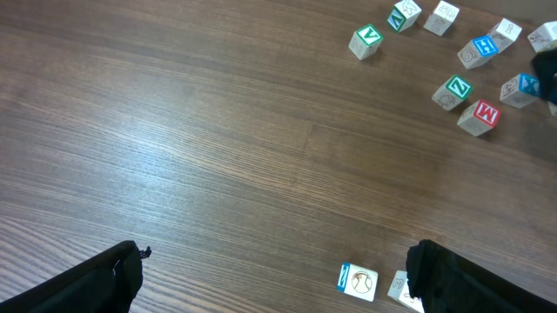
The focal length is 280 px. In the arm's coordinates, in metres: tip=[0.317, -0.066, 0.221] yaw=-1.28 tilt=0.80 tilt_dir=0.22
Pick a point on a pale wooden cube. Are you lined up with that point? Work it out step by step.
Pale wooden cube: at (357, 283)
Going straight down, the gripper lands at: (263, 257)
Offset right in the image ≈ 0.094 m
Offset up in the image ≈ -0.025 m
Image right, in the arm's axes = (cos(yaw), sin(yaw)) = (cos(-1.28), sin(-1.28)) = (0.287, -0.958)
Image up, in the arm's axes = (-sin(yaw), cos(yaw)) = (0.958, 0.287)
Move = offset right * image right + offset up * image up = 0.094 * (0.287, -0.958) + (-0.025) * (0.958, 0.287) = (0.003, -0.097) m
New position = tip + move = (0.317, -0.066) + (0.003, -0.097) = (0.320, -0.163) m
Distance to move = sqrt(0.003^2 + (-0.097)^2) = 0.097 m
Lined up (within 0.02 m)? 0.097 >= 0.02, so no
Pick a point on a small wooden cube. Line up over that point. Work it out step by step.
Small wooden cube: at (451, 94)
Going straight down, the gripper lands at: (263, 257)
Offset right in the image ≈ 0.240 m
Offset up in the image ≈ 0.202 m
Image right, in the arm's axes = (cos(yaw), sin(yaw)) = (cos(-1.28), sin(-1.28)) = (0.287, -0.958)
Image up, in the arm's axes = (-sin(yaw), cos(yaw)) = (0.958, 0.287)
Move = offset right * image right + offset up * image up = 0.240 * (0.287, -0.958) + 0.202 * (0.958, 0.287) = (0.262, -0.172) m
New position = tip + move = (0.317, -0.066) + (0.262, -0.172) = (0.579, -0.238) m
Distance to move = sqrt(0.262^2 + (-0.172)^2) = 0.313 m
Lined up before moving (within 0.02 m)? 0.313 >= 0.02, so no
